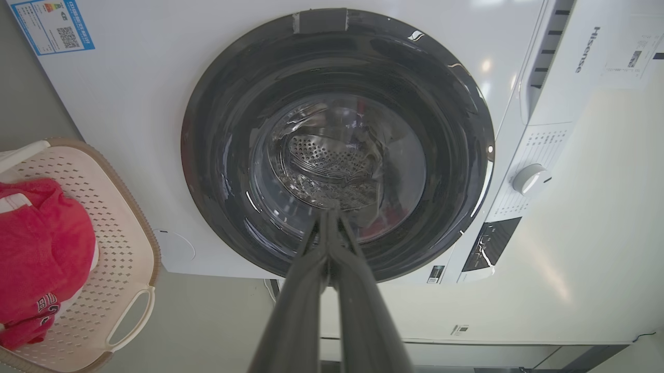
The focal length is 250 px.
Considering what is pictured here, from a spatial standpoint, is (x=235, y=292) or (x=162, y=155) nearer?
(x=162, y=155)

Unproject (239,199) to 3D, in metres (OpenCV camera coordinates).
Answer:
(-0.178, 0.004, 0.492)

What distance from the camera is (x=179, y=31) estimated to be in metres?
0.379

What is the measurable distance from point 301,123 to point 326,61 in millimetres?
117

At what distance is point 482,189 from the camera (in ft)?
1.459

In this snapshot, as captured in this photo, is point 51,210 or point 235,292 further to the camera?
point 235,292

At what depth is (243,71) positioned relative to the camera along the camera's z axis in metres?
0.369

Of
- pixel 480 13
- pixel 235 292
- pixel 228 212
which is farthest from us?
pixel 235 292

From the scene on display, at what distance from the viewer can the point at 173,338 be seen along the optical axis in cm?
77.8

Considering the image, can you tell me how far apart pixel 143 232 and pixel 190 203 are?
10.5cm

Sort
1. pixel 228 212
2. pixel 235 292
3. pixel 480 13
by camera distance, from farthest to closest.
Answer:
pixel 235 292, pixel 228 212, pixel 480 13

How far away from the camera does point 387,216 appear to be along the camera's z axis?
1.671 feet

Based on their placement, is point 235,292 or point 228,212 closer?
point 228,212

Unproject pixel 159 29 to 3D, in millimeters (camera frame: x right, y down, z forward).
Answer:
(-267, -261, 381)

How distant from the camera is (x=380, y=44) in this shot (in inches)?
13.48

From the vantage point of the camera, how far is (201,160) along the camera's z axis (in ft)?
1.411

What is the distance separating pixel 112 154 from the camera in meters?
0.508

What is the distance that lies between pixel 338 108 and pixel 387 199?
198 millimetres

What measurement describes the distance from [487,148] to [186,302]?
0.975 meters

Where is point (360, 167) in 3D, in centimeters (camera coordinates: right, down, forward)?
(5.6, -5.8, 49.0)

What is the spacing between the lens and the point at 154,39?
38.8cm

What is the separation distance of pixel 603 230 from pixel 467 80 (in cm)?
63.6

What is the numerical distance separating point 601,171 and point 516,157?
0.264 metres
